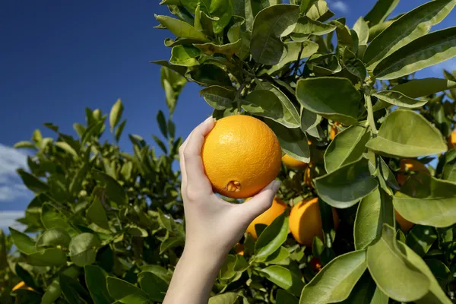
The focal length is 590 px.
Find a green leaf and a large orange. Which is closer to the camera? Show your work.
Green leaf: pixel (406, 136), depth: about 52.3 cm
Large orange: pixel (241, 156), depth: about 62.6 cm
Compare the depths: 52.3 < 62.6
Closer to the camera: green leaf
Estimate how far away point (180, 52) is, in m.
0.670
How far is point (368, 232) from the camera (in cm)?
57.0
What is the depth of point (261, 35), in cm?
64.4
